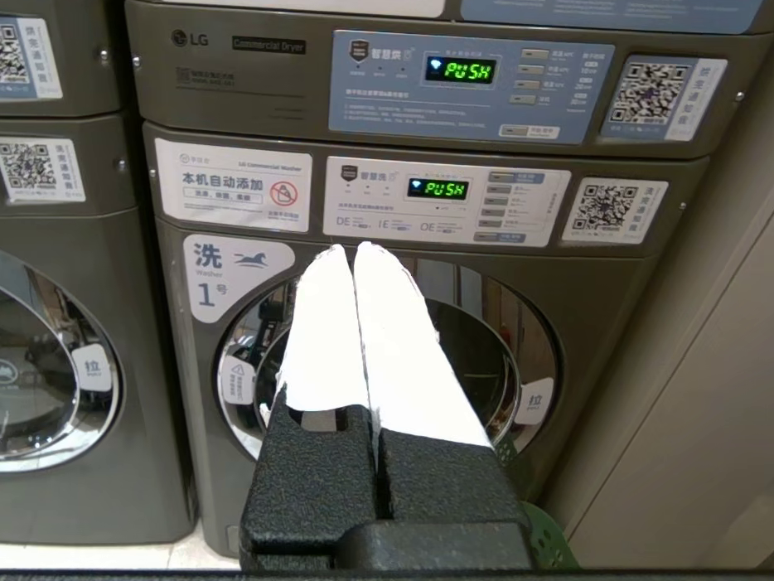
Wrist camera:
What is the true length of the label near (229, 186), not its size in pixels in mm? 189
